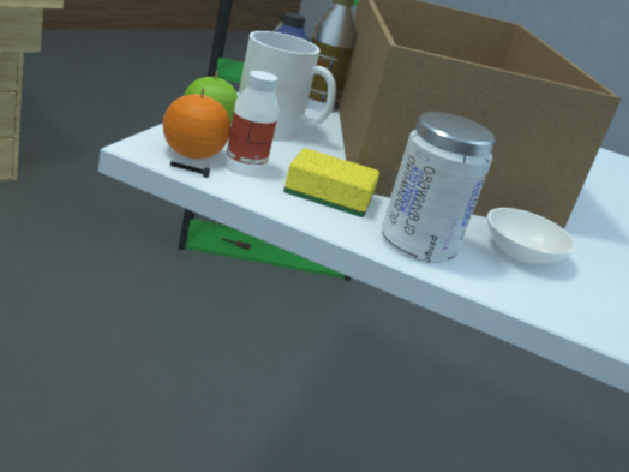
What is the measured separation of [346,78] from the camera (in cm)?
100.1

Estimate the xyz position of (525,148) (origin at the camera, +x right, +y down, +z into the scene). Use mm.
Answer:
(235, -99, 754)

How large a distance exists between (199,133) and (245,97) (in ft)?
0.200

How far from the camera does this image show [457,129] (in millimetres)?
627

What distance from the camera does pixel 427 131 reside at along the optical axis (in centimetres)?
61.6

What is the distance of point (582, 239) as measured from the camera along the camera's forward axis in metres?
0.805

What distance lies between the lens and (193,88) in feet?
2.627

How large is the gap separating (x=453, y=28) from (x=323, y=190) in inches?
19.06

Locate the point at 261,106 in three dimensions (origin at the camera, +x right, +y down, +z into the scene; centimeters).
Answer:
(-5.6, -13.6, 70.8)

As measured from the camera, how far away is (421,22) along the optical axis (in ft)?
3.437

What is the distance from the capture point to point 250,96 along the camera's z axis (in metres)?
0.708

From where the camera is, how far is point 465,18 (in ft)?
3.431

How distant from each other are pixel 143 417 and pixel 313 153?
3.139 feet

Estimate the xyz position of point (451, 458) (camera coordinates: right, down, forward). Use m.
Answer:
(0.315, 0.505, 1.604)

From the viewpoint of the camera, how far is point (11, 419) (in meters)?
1.414
